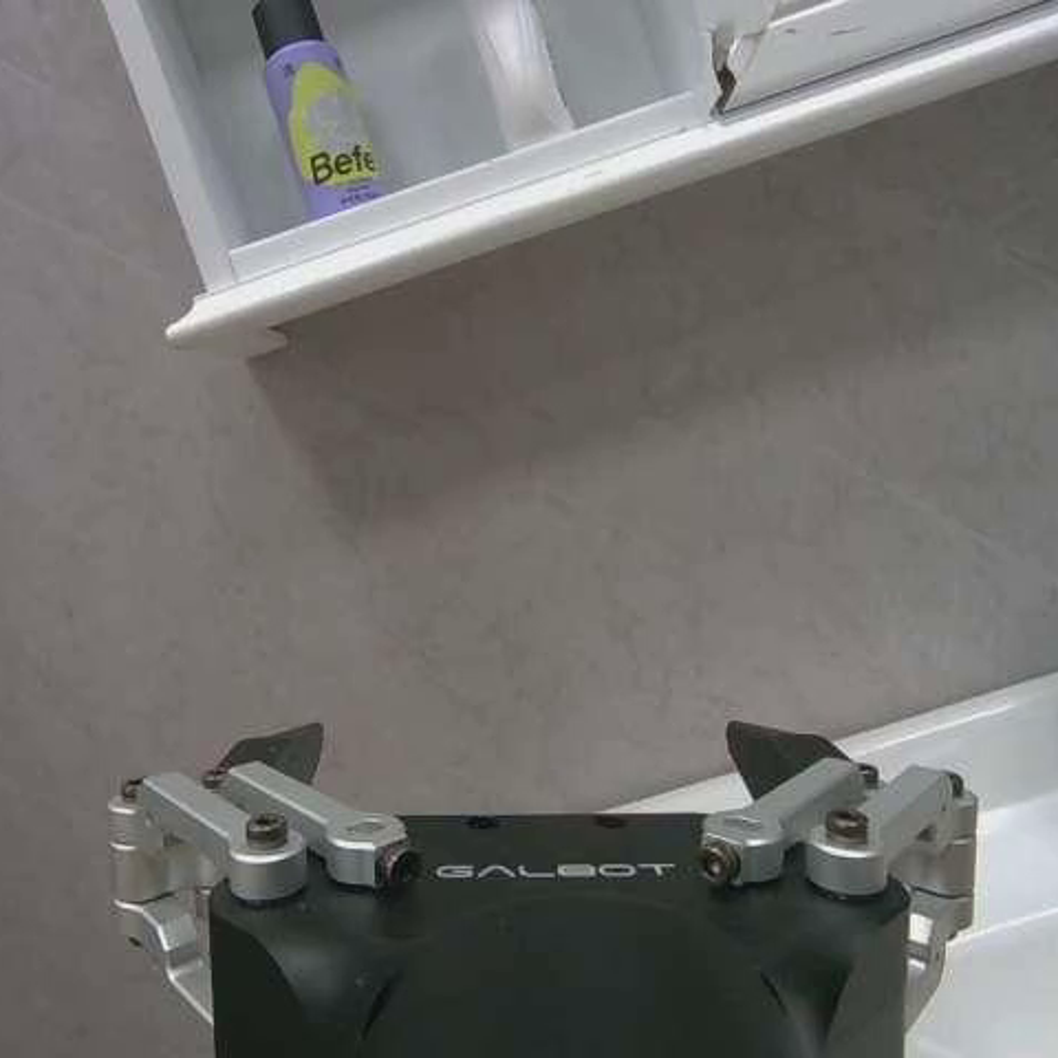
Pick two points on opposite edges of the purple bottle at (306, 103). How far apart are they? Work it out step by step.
True size: about 3.2 cm
Opposite edges: (276, 114), (350, 88)
Apparent size = sqrt((350 - 276)^2 + (114 - 88)^2) = 78 px
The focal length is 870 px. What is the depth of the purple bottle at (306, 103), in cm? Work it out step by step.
Depth = focal length * true size / apparent size = 870 * 3.2 / 78 = 35.7 cm
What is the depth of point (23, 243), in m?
0.394
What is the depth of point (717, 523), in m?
0.417
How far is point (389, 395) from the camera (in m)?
0.407
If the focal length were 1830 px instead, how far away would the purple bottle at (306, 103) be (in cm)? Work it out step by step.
Depth = focal length * true size / apparent size = 1830 * 3.2 / 78 = 75.1 cm
